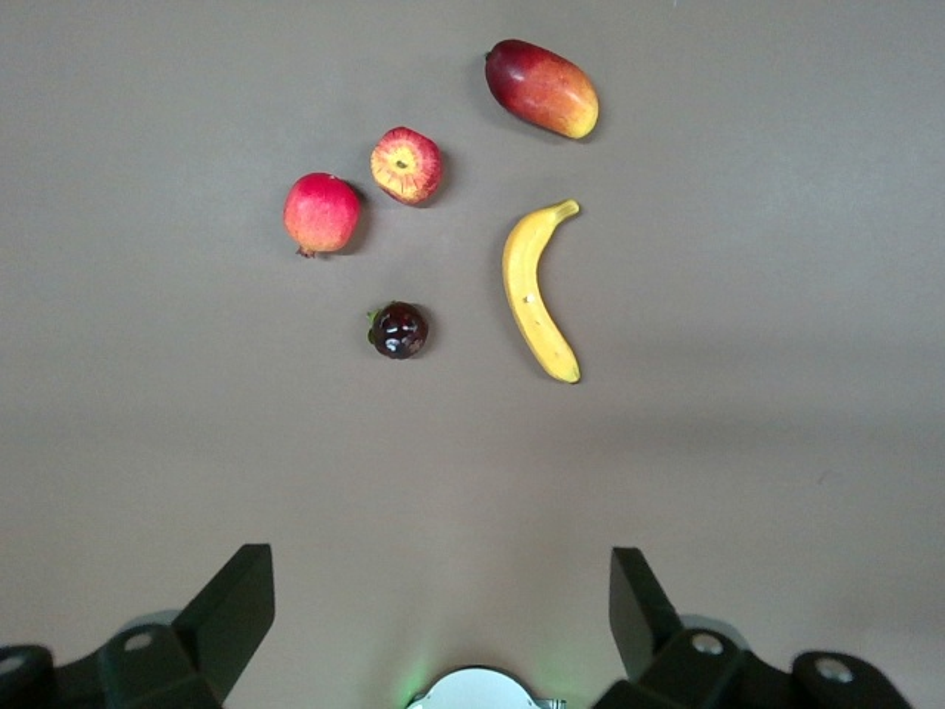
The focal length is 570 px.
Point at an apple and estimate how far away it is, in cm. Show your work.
Position in the image: (405, 155)
Opposite edges: (375, 146), (437, 183)
Size in pixels = sqrt((437 - 375)^2 + (183 - 146)^2) = 72 px
Physical size: about 6.9 cm
Depth = focal length * physical size / size in pixels = 570 * 6.9 / 72 = 54.6 cm
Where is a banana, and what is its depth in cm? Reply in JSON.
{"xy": [526, 242], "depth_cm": 57.9}
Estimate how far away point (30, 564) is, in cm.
73.3
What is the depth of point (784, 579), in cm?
66.6
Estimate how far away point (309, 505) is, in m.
0.692
